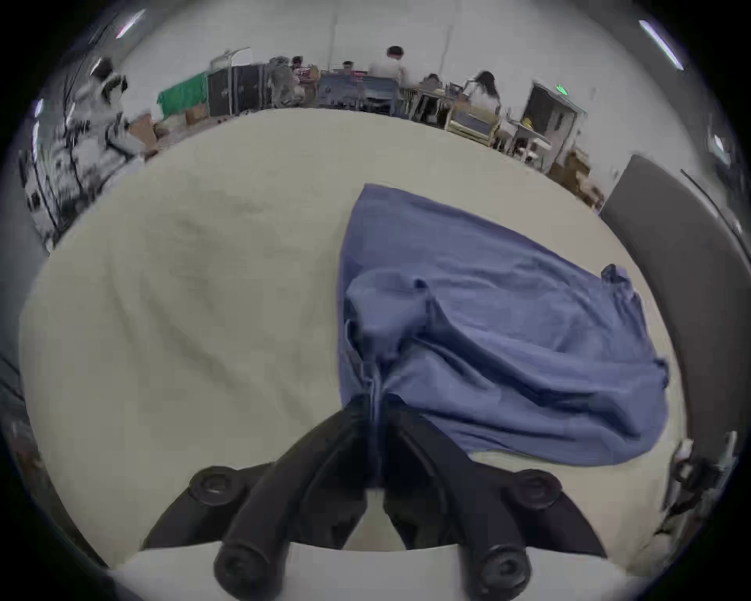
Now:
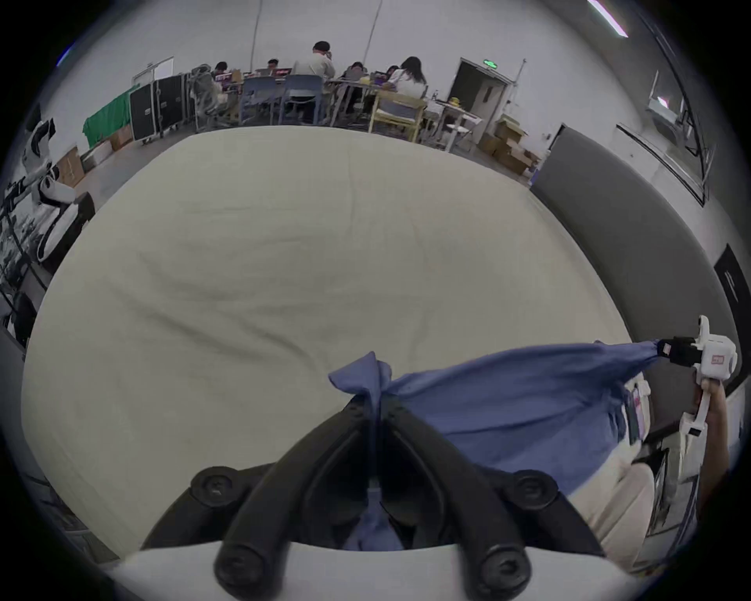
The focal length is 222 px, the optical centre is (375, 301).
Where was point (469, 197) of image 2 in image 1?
[542, 199]
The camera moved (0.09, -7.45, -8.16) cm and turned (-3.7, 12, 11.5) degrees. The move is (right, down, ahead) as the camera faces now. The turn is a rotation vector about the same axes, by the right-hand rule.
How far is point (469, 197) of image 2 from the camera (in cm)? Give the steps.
Same point in image 1: (542, 199)
Lens distortion: too large to triangulate
Estimated depth ≈ 63.4 cm
